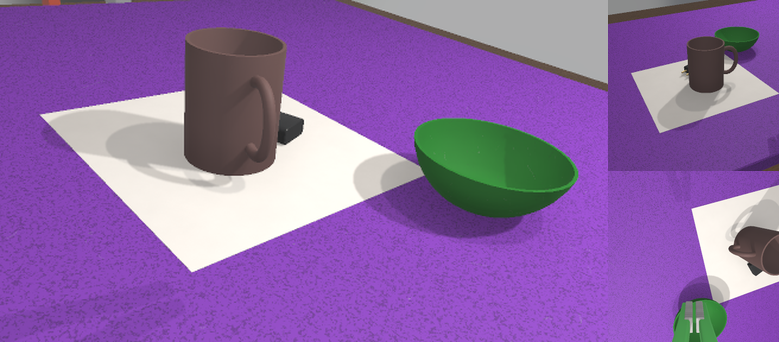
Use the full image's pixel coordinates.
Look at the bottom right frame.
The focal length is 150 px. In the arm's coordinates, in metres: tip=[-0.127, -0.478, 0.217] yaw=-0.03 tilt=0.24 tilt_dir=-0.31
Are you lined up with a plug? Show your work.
Plug: at (754, 269)
Going straight down, the gripper lands at: (673, 252)
Gap right in the picture ≈ 0.209 m
Gap up in the picture ≈ -0.057 m
Picture right, in the arm's axes = (cos(yaw), sin(yaw)) = (cos(-0.03), sin(-0.03)) = (1.000, -0.030)
Picture up, in the arm's axes = (-sin(yaw), cos(yaw)) = (0.030, 1.000)
Move = gap right × picture right + gap up × picture up = 0.209 × (1.000, -0.030) + (-0.057) × (0.030, 1.000) = (0.207, -0.063) m
Goal = tip + move = (-0.127, -0.478) + (0.207, -0.063) = (0.080, -0.541) m
Length of the move = √(0.207² + (-0.063)²) = 0.216 m
Lined up (within 0.02 m)? 0.216 ≥ 0.02, so no
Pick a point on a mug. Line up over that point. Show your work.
Mug: at (773, 253)
Going straight down, the gripper lands at: (673, 252)
Gap right in the picture ≈ 0.232 m
Gap up in the picture ≈ -0.006 m
Picture right, in the arm's axes = (cos(yaw), sin(yaw)) = (cos(-0.03), sin(-0.03)) = (1.000, -0.030)
Picture up, in the arm's axes = (-sin(yaw), cos(yaw)) = (0.030, 1.000)
Move = gap right × picture right + gap up × picture up = 0.232 × (1.000, -0.030) + (-0.006) × (0.030, 1.000) = (0.232, -0.013) m
Goal = tip + move = (-0.127, -0.478) + (0.232, -0.013) = (0.105, -0.491) m
Length of the move = √(0.232² + (-0.013)²) = 0.232 m
Lined up to begin with (within 0.02 m)? 0.232 ≥ 0.02, so no
